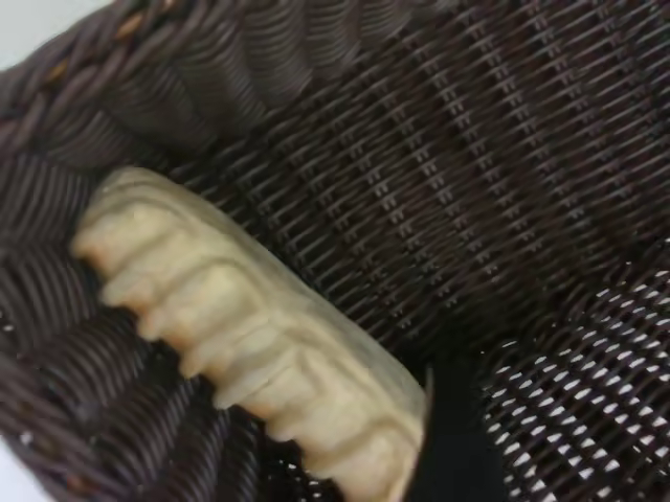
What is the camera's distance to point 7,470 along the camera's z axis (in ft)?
0.834

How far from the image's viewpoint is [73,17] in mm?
241

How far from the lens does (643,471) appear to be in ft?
0.311

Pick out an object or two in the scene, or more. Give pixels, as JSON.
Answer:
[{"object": "bread", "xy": [240, 336]}]
